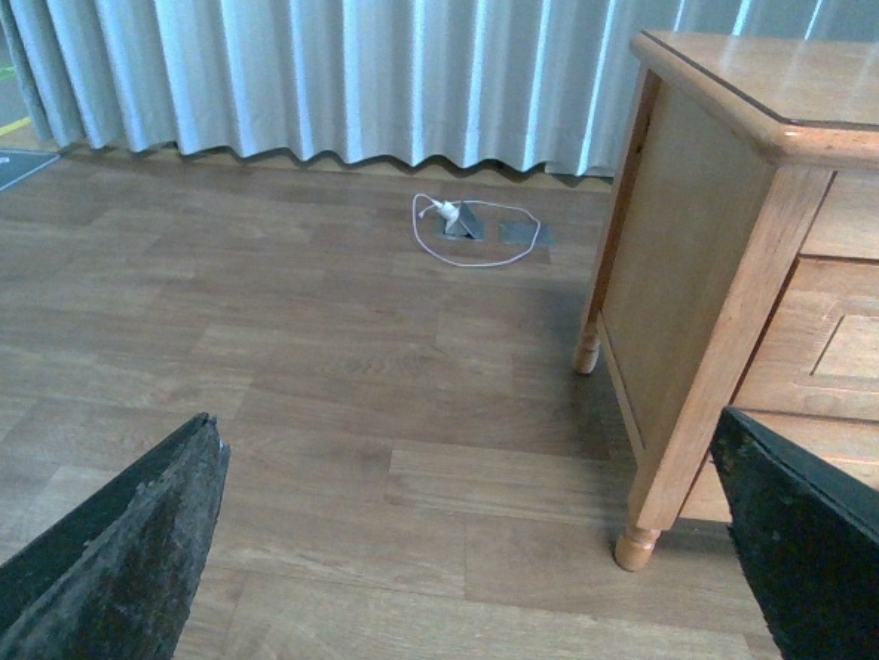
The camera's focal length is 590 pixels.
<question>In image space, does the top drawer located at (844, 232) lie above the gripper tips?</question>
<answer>yes</answer>
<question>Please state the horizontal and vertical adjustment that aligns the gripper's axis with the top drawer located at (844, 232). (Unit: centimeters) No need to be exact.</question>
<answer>right by 30 centimeters; down by 9 centimeters</answer>
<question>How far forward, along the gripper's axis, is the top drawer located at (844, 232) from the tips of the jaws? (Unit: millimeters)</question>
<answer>approx. 313 millimeters</answer>
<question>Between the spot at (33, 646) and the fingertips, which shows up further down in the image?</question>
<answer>the spot at (33, 646)</answer>
